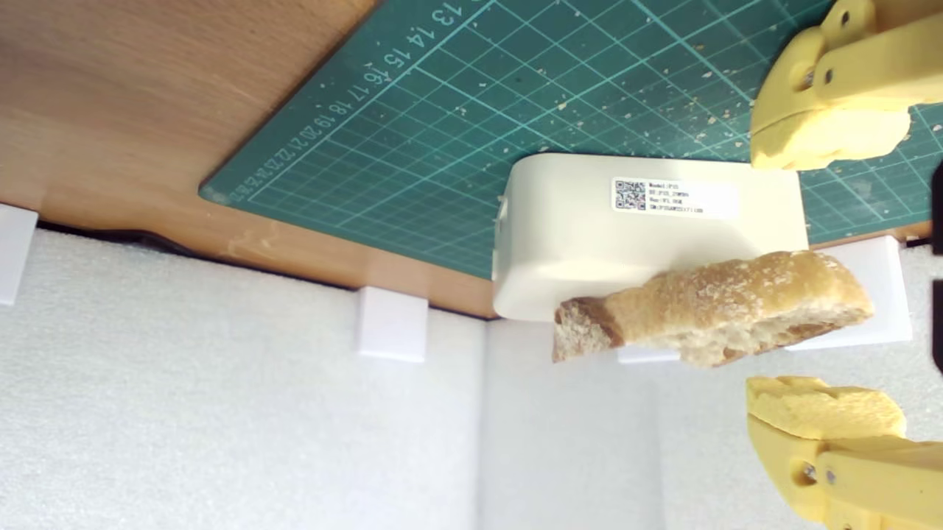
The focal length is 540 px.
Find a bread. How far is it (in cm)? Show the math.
Pixel: (711, 309)
Edges: (554, 342), (862, 289)
Span in the image = sqrt((862 - 554)^2 + (342 - 289)^2) = 313 px
Physical span ≈ 13.6 cm
Distance from the camera = focal length * physical span / span in the image = 540 * 13.6 / 313 = 23.5 cm
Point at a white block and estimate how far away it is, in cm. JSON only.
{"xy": [590, 235], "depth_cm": 24.9}
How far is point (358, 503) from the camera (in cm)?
50.2
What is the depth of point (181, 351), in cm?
43.1
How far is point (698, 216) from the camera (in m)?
0.252
